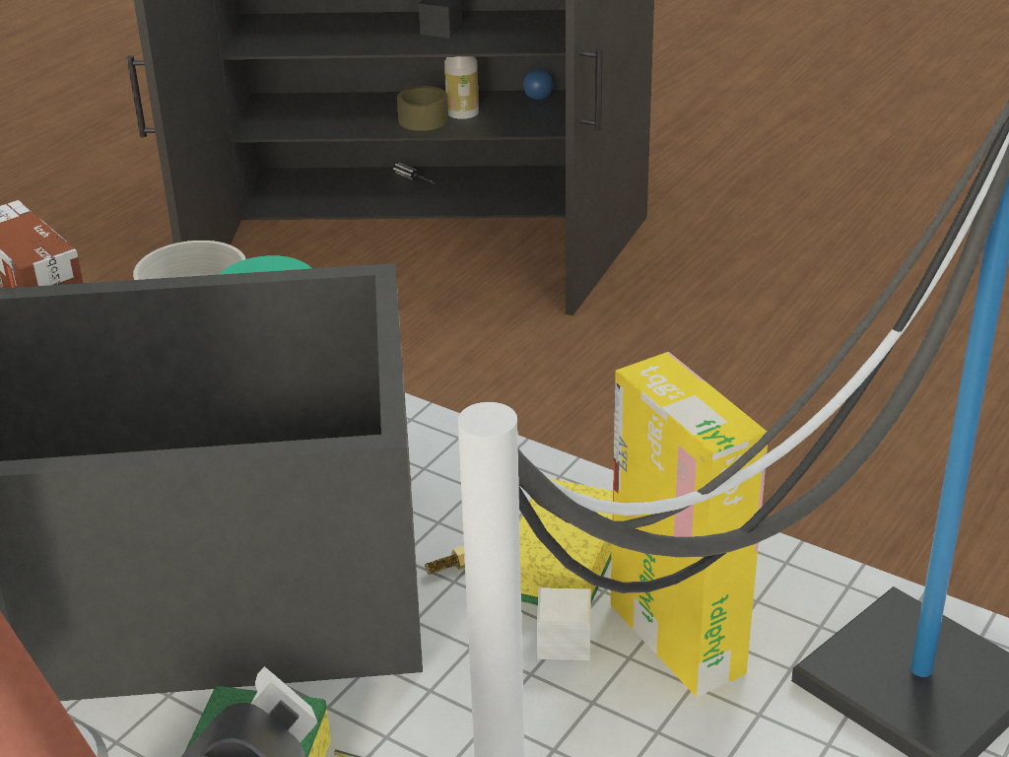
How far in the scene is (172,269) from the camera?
119.3 cm

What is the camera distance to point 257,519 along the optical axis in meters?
0.860

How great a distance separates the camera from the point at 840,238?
284.5cm

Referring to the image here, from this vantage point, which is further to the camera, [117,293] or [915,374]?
[117,293]

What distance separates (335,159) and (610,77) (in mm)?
757

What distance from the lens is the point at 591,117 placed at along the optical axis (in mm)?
2510

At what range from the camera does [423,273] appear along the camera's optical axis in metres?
2.773

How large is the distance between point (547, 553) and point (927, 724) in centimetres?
25.0

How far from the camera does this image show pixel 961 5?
3.779 m

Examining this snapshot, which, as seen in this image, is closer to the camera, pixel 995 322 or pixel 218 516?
pixel 995 322

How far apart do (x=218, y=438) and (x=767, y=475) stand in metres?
1.349

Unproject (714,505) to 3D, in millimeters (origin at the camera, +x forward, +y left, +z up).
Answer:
(834, -113, -68)

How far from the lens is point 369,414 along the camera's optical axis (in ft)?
3.459

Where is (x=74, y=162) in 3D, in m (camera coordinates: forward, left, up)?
(3.176, 0.882, 0.443)

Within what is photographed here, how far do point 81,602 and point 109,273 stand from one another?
78.66 inches

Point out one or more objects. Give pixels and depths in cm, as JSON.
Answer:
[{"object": "box", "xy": [674, 460], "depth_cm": 85.0}]

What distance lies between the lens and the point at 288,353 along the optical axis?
1021 mm

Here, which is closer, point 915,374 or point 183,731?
point 915,374
